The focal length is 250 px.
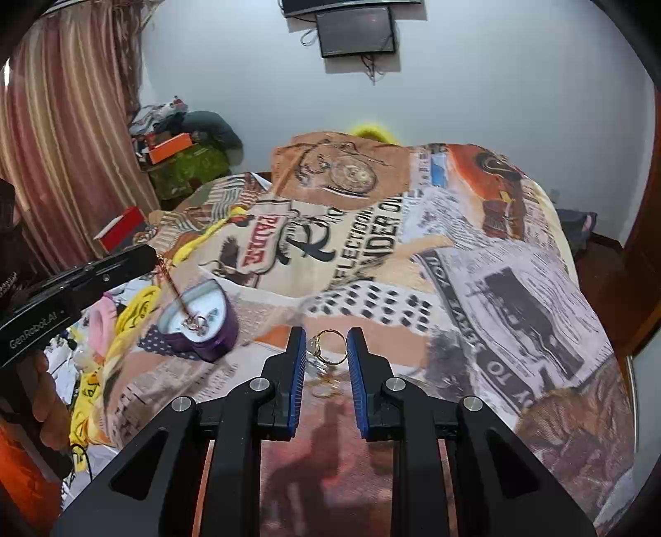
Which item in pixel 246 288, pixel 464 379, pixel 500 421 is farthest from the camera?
pixel 246 288

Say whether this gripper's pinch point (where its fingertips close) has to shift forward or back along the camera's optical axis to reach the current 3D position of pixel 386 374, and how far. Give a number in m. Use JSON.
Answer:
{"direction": "back", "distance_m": 0.042}

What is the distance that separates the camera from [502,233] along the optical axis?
15.27 inches

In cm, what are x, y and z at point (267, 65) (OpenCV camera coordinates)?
(-32.6, -124.8, 113.0)

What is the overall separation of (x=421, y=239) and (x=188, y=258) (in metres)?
0.379

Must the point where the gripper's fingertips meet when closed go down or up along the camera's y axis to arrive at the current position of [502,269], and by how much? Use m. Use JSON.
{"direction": "up", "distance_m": 0.041}

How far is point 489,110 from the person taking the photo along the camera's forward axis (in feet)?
3.052

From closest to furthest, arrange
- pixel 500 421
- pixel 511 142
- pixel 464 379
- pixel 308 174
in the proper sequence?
pixel 500 421 → pixel 464 379 → pixel 308 174 → pixel 511 142

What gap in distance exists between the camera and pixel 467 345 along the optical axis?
201 mm

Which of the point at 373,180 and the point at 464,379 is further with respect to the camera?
the point at 373,180

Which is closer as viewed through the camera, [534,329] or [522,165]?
[534,329]

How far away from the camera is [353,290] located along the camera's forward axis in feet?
0.831

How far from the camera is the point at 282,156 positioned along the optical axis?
25.80 inches

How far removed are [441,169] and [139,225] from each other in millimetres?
1317

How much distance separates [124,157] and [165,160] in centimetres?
41.5

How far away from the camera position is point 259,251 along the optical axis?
0.382 meters

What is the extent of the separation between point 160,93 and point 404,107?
6.176 feet

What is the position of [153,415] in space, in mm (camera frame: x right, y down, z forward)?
(-171, 144, 187)

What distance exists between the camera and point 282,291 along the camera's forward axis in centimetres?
32.8

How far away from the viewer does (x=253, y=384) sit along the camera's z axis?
0.076 meters

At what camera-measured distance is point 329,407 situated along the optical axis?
16.6 cm

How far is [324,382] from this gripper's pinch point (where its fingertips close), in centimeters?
7.5

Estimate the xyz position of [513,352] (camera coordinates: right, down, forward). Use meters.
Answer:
(0.179, 0.074, 0.180)

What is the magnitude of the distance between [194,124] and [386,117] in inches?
45.63

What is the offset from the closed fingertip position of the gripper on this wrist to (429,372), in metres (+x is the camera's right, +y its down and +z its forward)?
(0.082, 0.041, 0.048)

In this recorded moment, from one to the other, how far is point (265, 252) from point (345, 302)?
0.602 feet

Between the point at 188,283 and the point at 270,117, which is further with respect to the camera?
the point at 270,117
